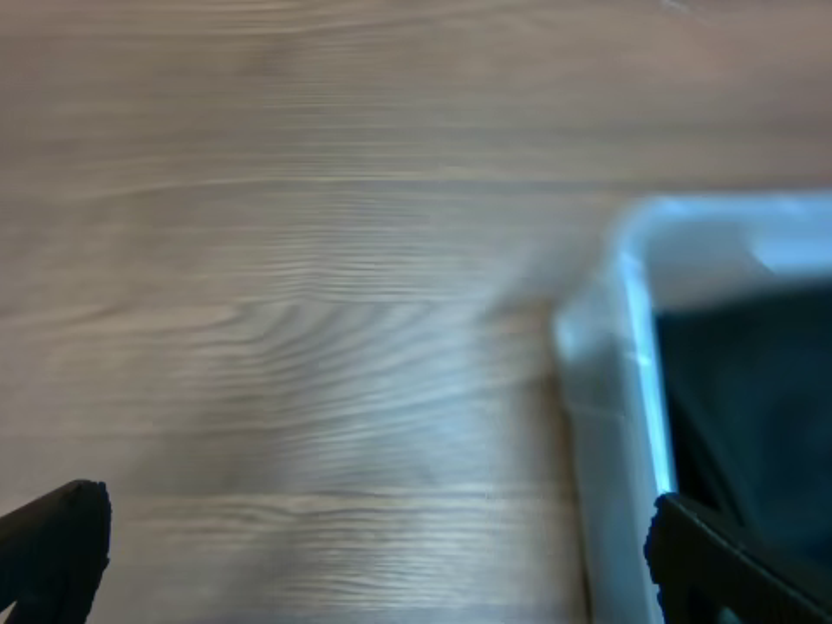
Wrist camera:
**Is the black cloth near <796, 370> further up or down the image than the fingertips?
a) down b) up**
b

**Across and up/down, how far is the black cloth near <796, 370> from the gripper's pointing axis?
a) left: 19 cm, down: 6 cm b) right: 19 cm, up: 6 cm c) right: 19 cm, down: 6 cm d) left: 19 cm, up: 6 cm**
c

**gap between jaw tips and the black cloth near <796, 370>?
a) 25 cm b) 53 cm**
a

